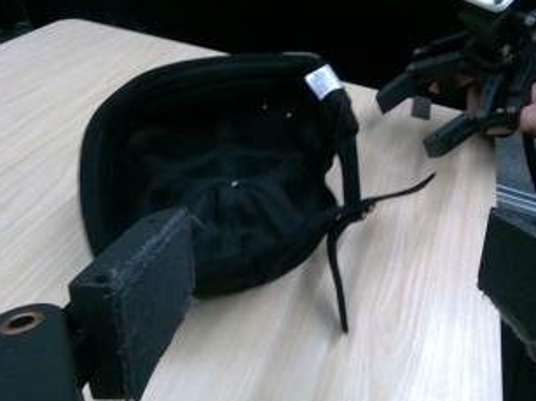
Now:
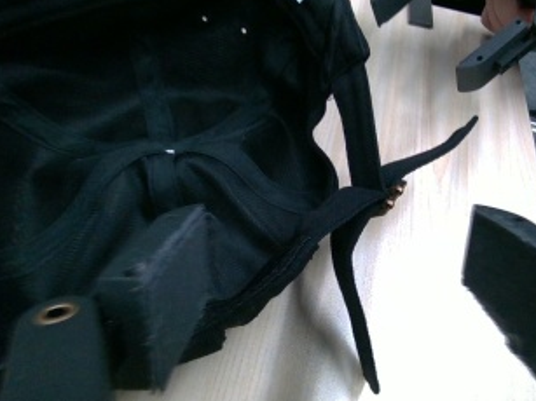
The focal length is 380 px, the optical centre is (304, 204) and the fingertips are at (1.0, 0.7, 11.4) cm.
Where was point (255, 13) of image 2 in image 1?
[296, 104]
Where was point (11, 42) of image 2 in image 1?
[156, 115]
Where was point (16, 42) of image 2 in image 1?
[158, 115]
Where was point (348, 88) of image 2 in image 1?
[345, 149]
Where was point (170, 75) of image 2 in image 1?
[238, 140]
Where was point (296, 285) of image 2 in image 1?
[305, 272]
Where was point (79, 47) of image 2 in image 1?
[189, 120]
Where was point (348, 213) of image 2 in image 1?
[335, 214]
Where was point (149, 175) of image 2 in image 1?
[220, 195]
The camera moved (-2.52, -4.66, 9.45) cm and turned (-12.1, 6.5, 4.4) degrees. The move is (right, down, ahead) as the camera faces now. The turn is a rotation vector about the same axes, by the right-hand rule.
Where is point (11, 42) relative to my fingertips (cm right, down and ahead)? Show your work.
Match in image 1: (156, 115)
Lens distortion: small
Without the rotation = (156, 115) rotated by (12.1, -6.5, -4.4) degrees = (79, 32)
Parallax in x = 79 - 11 = 68 px
Pixels from centre = 79 - 304 = -225 px
Depth = (focal length * move right - pixels from centre * move ahead) / parallax = (380 * (-2.52) - (-225) * 9.45) / 68 = (-957.6 - (-2126.25)) / 68 = 1168.65 / 68 = 17.2 cm
Right of the camera ≈ -13.4 cm
Down from the camera ≈ -7.4 cm
Offset = (right, down, depth) - fingertips = (-13.4, -7.4, 17.2) - (1.0, 0.7, 11.4) = (-14.4, -8.1, 5.8) cm
Would the fingertips close on that exact spot? no
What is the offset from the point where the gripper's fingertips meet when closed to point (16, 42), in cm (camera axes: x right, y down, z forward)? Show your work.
Match in image 1: (158, 115)
Lens distortion: small
Without the rotation = (158, 115) rotated by (12.1, -6.5, -4.4) degrees = (82, 32)
Parallax in x = 82 - 16 = 66 px
Pixels from centre = 82 - 304 = -222 px
Depth = (focal length * move right - pixels from centre * move ahead) / parallax = (380 * (-2.52) - (-222) * 9.45) / 66 = (-957.6 - (-2097.9)) / 66 = 1140.3 / 66 = 17.3 cm
Right of the camera ≈ -13.2 cm
Down from the camera ≈ -7.5 cm
Offset = (right, down, depth) - fingertips = (-13.2, -7.5, 17.3) - (1.0, 0.7, 11.4) = (-14.2, -8.2, 5.9) cm
Would the fingertips close on that exact spot? no
